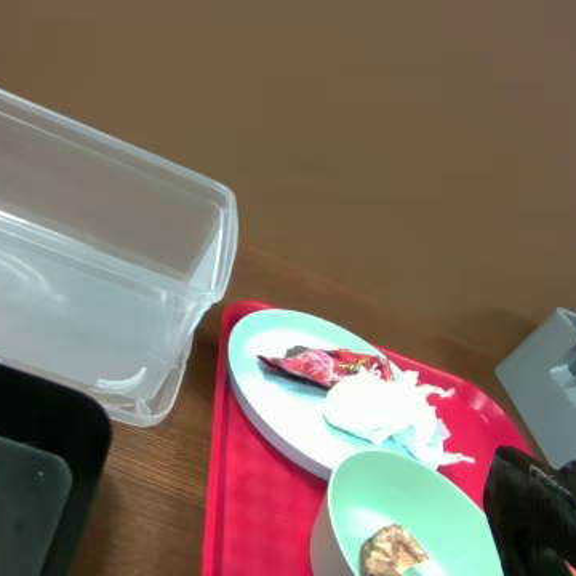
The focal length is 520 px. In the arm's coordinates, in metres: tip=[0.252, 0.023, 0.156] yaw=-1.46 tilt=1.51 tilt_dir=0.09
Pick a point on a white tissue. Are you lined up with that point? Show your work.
White tissue: pixel (376, 408)
Spot straight below the gripper: below the picture
Offset right in the picture ≈ 0.192 m
Offset up in the picture ≈ 0.253 m
Picture right, in the arm's axes = (cos(yaw), sin(yaw)) = (cos(-1.46), sin(-1.46)) = (0.111, -0.994)
Picture up, in the arm's axes = (-sin(yaw), cos(yaw)) = (0.994, 0.111)
Move = offset right · picture right + offset up · picture up = 0.192 · (0.111, -0.994) + 0.253 · (0.994, 0.111) = (0.273, -0.163) m
Target = tip + move = (0.252, 0.023) + (0.273, -0.163) = (0.525, -0.140) m
Length of the move = √(0.273² + (-0.163)²) = 0.318 m
Lined up (within 0.02 m)? 0.318 ≥ 0.02, so no
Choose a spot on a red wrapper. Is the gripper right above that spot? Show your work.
Red wrapper: pixel (320, 367)
Spot straight below the gripper: below the picture
Offset right in the picture ≈ 0.143 m
Offset up in the picture ≈ 0.280 m
Picture right, in the arm's axes = (cos(yaw), sin(yaw)) = (cos(-1.46), sin(-1.46)) = (0.111, -0.994)
Picture up, in the arm's axes = (-sin(yaw), cos(yaw)) = (0.994, 0.111)
Move = offset right · picture right + offset up · picture up = 0.143 · (0.111, -0.994) + 0.280 · (0.994, 0.111) = (0.294, -0.111) m
Target = tip + move = (0.252, 0.023) + (0.294, -0.111) = (0.546, -0.088) m
Length of the move = √(0.294² + (-0.111)²) = 0.314 m
Lined up (within 0.02 m)? 0.314 ≥ 0.02, so no
